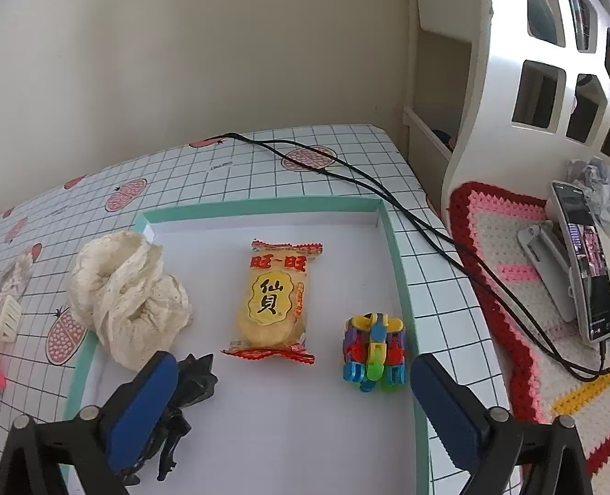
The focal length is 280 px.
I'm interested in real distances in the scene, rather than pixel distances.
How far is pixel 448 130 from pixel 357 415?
1.708 ft

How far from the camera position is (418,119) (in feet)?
1.313

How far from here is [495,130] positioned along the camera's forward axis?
0.193 metres

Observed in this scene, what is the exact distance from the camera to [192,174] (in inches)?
13.58

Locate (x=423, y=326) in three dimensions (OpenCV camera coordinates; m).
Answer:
(0.087, 0.056, 0.187)

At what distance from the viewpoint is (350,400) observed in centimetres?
15.3

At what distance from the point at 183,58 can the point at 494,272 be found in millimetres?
540

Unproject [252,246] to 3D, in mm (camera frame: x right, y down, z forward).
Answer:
(-42, -1, 224)

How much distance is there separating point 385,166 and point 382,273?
168 millimetres

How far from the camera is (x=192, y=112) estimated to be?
450mm

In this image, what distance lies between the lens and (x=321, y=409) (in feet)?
0.495

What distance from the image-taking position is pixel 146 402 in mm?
69

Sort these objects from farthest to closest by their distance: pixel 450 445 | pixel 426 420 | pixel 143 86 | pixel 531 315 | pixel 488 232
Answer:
pixel 143 86 > pixel 488 232 > pixel 531 315 > pixel 426 420 > pixel 450 445

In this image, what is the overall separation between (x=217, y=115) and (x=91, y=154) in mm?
303

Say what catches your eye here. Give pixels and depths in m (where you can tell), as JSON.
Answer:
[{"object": "snack packet", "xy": [275, 299], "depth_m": 0.176}, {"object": "cream cloth", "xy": [129, 296], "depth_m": 0.156}, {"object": "block toy", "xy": [374, 351], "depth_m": 0.140}, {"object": "tray", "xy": [396, 242]}, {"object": "mat", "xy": [511, 269], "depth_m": 0.226}]

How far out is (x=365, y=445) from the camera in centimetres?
13.3

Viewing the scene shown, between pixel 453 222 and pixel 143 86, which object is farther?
pixel 143 86

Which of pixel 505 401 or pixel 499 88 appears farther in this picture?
pixel 499 88
